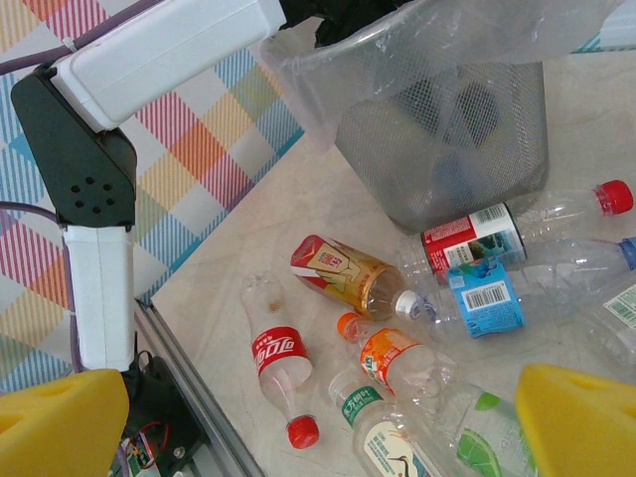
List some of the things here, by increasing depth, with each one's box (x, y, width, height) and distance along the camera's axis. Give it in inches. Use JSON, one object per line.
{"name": "bottle with green label", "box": [432, 382, 108, 95], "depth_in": 11.2}
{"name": "clear plastic bottle", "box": [576, 273, 60, 111], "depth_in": 11.2}
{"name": "bottle with green label", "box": [328, 369, 121, 108], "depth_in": 12.3}
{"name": "clear plastic bottle", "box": [418, 238, 218, 105], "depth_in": 13.3}
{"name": "bottle with orange label", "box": [338, 313, 120, 94], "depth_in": 13.6}
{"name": "clear plastic bottle", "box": [396, 180, 238, 106], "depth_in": 14.9}
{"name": "bottle with orange label", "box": [290, 235, 141, 86], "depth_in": 16.6}
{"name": "bottle with red label", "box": [240, 271, 79, 178], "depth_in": 16.9}

